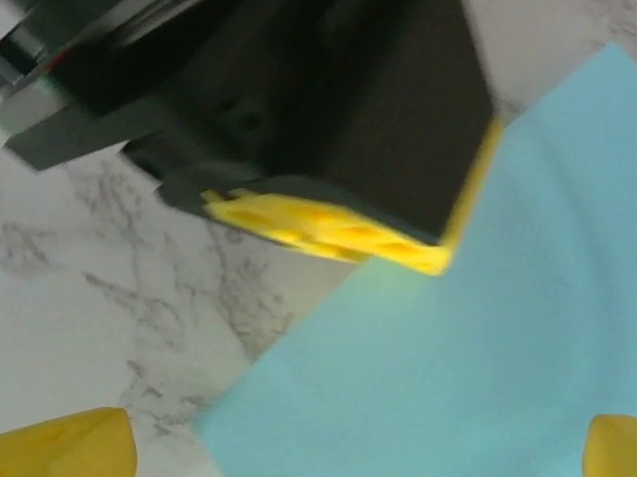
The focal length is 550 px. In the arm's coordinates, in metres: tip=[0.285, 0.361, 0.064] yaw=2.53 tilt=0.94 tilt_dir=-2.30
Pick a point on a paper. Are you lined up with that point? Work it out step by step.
Paper: pixel (408, 427)
Where the gripper would land if lowered straight down: (327, 468)
Error right in the picture ≈ 0.021 m
Error up in the picture ≈ 0.011 m
Picture right, in the arm's axes = (cos(yaw), sin(yaw)) = (cos(2.53), sin(2.53)) = (-0.819, 0.574)
Picture up, in the arm's axes = (-sin(yaw), cos(yaw)) = (-0.574, -0.819)
Move = error right × picture right + error up × picture up = 0.021 × (-0.819, 0.574) + 0.011 × (-0.574, -0.819) = (-0.024, 0.003) m
New position = tip + move = (0.285, 0.361) + (-0.024, 0.003) = (0.261, 0.364) m
Length of the move = √((-0.024)² + 0.003²) = 0.024 m
Lined up (within 0.02 m)? 0.024 ≥ 0.02, so no
